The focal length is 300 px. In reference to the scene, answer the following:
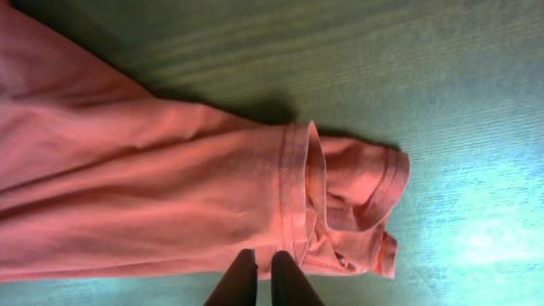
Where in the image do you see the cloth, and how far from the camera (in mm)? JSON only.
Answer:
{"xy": [138, 194], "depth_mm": 225}

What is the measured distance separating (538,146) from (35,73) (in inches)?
14.27

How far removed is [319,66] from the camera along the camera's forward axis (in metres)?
0.211

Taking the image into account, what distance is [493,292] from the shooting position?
0.765ft

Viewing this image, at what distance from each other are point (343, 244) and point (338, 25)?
0.521 ft

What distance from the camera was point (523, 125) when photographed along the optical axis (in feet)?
0.661

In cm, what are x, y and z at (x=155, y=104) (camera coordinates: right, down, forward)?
(-8.6, -3.6, 21.5)

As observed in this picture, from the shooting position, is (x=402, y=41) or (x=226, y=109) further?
(x=226, y=109)

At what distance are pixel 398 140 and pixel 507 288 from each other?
0.146 meters

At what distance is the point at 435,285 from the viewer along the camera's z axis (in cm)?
23.9

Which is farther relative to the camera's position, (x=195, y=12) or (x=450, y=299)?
(x=450, y=299)

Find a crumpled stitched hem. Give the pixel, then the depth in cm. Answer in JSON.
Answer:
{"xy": [348, 207], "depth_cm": 21.9}

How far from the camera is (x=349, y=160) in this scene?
8.42 inches

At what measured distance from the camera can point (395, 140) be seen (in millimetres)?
216

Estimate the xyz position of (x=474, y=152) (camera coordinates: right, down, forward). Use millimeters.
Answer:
(141, -1, 210)

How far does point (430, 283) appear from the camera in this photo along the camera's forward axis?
0.239 metres

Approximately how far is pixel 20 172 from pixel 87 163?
6.3 cm

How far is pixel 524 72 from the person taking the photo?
19.4 centimetres
